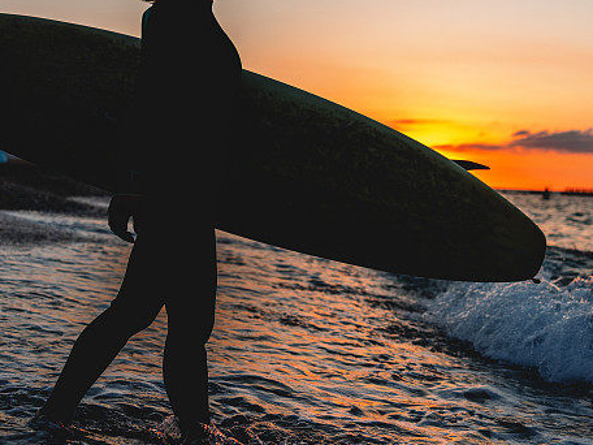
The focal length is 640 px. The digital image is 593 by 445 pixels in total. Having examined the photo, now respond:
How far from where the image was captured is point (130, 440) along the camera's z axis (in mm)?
2758

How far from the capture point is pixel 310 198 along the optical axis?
10.5 feet

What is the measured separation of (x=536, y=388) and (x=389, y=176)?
88.8 inches

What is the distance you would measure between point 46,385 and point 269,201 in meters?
1.47

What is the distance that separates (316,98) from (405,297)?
6118mm

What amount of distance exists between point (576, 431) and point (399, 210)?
1631mm

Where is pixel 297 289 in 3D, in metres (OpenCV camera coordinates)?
(0.02, 0.86, 8.30)

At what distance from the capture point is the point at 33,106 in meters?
3.34

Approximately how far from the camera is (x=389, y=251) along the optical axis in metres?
3.35

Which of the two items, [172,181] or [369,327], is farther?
[369,327]

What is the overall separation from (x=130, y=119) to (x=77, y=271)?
229 inches

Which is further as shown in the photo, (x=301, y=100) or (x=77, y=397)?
(x=301, y=100)

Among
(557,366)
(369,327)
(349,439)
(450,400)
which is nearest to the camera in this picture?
(349,439)

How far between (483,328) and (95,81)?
456 cm

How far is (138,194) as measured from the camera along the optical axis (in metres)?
2.44

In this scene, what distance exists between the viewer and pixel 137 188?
2.45m

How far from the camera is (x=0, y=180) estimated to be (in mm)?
26771

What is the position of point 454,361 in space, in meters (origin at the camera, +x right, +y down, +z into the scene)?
(1.31, 1.14, 5.20)

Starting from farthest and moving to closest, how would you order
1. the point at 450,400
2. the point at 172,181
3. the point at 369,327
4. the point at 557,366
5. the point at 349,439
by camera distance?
the point at 369,327, the point at 557,366, the point at 450,400, the point at 349,439, the point at 172,181

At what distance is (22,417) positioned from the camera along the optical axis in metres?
2.91

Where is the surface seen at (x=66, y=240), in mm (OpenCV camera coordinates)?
(-3778, 277, 11104)

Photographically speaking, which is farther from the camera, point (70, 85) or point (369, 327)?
point (369, 327)

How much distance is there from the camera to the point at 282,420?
320 centimetres
